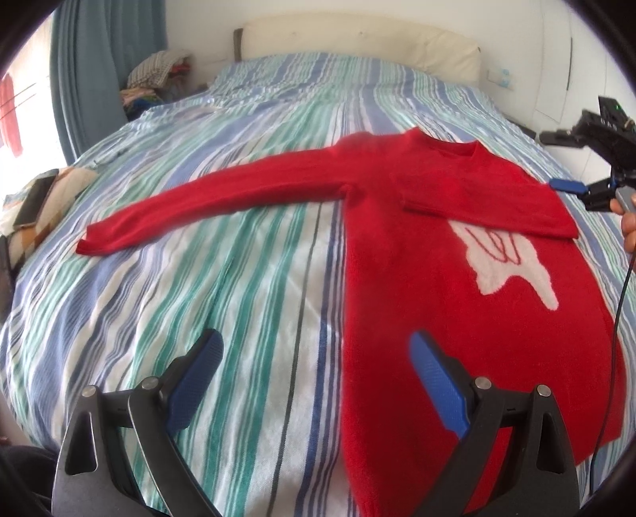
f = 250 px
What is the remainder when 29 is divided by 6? The remainder is 5
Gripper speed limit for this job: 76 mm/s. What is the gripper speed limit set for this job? 76 mm/s
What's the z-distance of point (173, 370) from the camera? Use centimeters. 7.2 centimeters
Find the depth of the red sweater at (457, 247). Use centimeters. 19.6 centimeters
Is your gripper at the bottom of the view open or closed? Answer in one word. Open
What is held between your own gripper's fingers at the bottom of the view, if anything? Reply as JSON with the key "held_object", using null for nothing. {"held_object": null}
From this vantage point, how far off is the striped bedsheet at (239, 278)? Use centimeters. 17.2 centimeters
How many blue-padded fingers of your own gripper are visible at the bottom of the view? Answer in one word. Two
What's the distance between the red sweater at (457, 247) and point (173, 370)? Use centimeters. 22.6 centimeters
